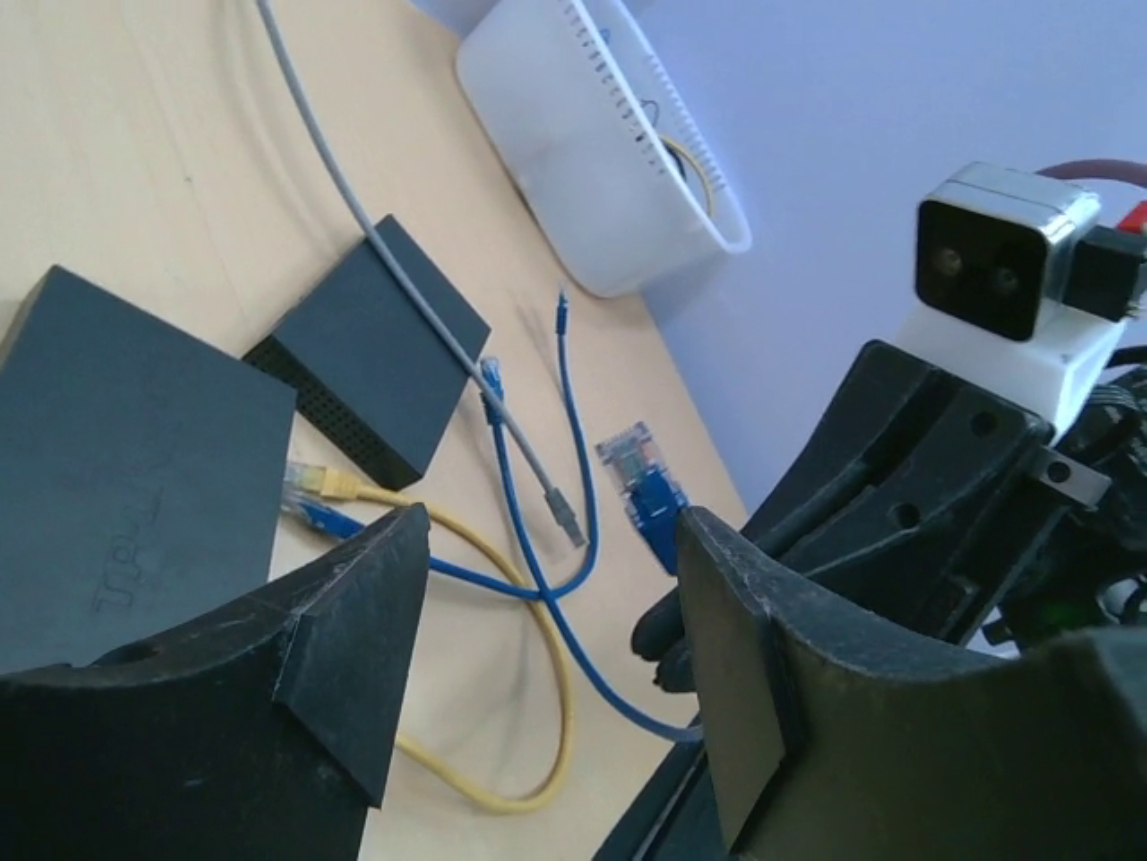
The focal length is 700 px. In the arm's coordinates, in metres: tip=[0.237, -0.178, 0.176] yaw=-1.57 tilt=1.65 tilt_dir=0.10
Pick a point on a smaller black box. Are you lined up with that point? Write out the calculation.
Smaller black box: pixel (380, 384)
Spot straight below the gripper: (152, 734)
Error right in the image ≈ 0.026 m
Error up in the image ≈ 0.180 m
Image right, in the arm's axes = (cos(yaw), sin(yaw)) = (cos(-1.57), sin(-1.57)) = (0.001, -1.000)
Image up, in the arm's axes = (-sin(yaw), cos(yaw)) = (1.000, 0.001)
Move = error right · image right + error up · image up = 0.026 · (0.001, -1.000) + 0.180 · (1.000, 0.001) = (0.180, -0.026) m
New position = tip + move = (0.237, -0.178) + (0.180, -0.026) = (0.417, -0.204) m
Distance to move = √(0.180² + (-0.026)²) = 0.182 m
Lined up (within 0.02 m)? 0.182 ≥ 0.02, so no
